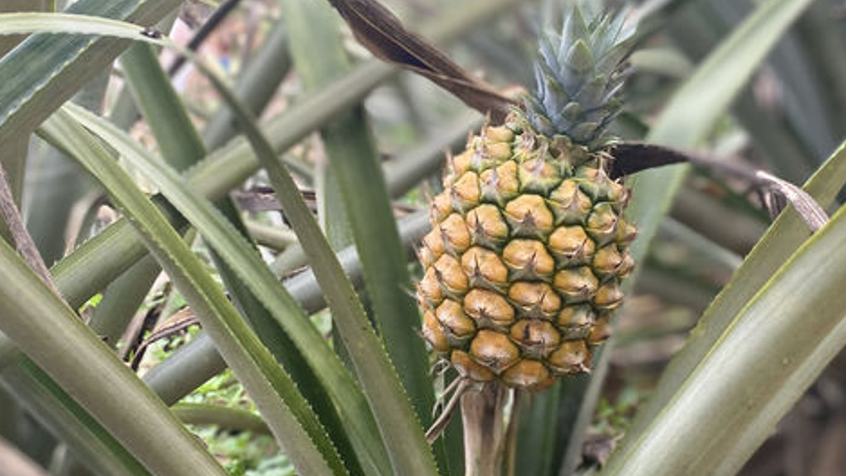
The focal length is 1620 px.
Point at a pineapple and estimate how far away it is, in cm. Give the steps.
Position in the image: (534, 222)
Edges: (491, 381), (596, 20)
Size in pixels = √((596 - 491)² + (381 - 20)²) = 376 px
Real size ≈ 17.6 cm
Depth = focal length × real size / size in pixels = 1620 × 17.6 / 376 = 75.8 cm
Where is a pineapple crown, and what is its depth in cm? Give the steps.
Position in the image: (579, 78)
Edges: (556, 136), (605, 17)
Size in pixels = √((605 - 556)² + (136 - 17)²) = 129 px
Real size ≈ 6.2 cm
Depth = focal length × real size / size in pixels = 1620 × 6.2 / 129 = 77.9 cm
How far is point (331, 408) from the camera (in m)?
0.811
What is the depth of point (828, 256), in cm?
64.2
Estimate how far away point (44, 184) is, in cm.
95.7
